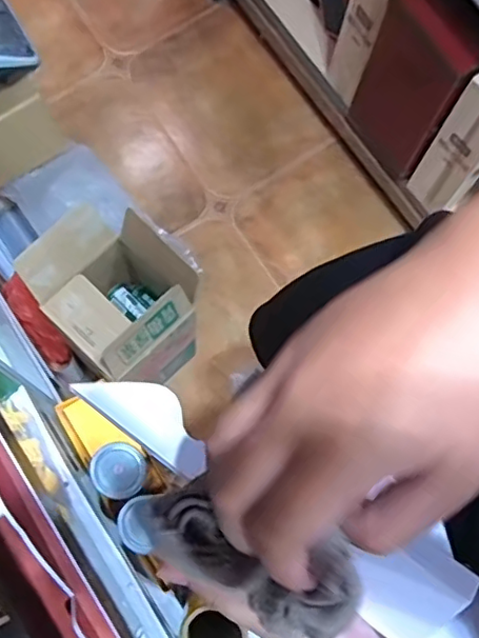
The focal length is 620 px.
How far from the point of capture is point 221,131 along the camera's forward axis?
1709mm

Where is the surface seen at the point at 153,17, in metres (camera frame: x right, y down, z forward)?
(-0.243, -0.814, 1.797)

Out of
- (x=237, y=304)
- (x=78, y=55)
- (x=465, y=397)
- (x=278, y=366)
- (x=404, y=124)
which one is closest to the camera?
(x=465, y=397)

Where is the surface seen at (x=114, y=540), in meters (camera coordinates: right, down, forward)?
(-0.204, 0.362, 0.954)

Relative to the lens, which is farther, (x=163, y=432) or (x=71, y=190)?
(x=71, y=190)

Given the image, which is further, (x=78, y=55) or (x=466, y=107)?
(x=78, y=55)

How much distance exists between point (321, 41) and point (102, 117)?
0.575 meters

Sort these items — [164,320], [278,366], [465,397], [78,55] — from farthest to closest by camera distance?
1. [78,55]
2. [164,320]
3. [278,366]
4. [465,397]

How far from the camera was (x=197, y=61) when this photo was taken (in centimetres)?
184.4

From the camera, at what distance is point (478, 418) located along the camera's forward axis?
222mm

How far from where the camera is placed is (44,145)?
1520 millimetres

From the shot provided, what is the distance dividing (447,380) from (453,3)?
1.106 m

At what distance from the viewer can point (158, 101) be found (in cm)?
170.2

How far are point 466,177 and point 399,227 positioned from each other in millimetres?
348

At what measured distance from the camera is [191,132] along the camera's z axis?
1.698 metres

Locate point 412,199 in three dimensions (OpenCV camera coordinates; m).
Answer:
(0.391, -0.265, 1.499)

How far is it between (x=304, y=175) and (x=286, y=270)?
0.263m

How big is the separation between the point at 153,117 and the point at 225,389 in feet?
2.462

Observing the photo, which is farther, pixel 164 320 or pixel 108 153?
pixel 108 153

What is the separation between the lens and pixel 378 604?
0.278 metres

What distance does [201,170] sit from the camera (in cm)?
169.3

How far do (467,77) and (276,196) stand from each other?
598 millimetres

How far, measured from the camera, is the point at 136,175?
5.527ft
